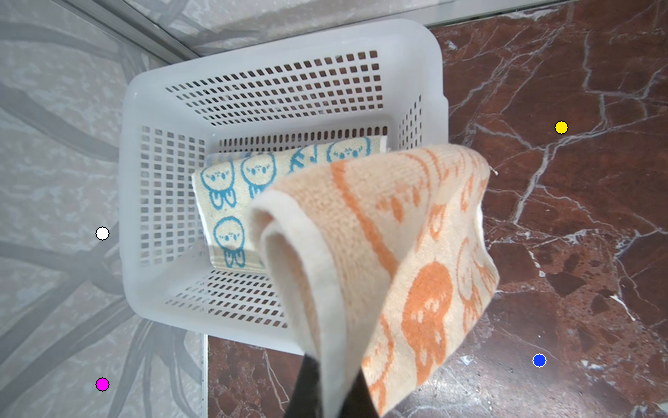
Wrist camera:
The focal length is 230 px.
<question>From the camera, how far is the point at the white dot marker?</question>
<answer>300 mm.</answer>
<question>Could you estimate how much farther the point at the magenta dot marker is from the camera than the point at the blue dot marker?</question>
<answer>55 mm.</answer>
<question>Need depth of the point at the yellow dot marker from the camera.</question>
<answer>242 mm.</answer>
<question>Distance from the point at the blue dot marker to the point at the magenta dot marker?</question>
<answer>527 mm.</answer>
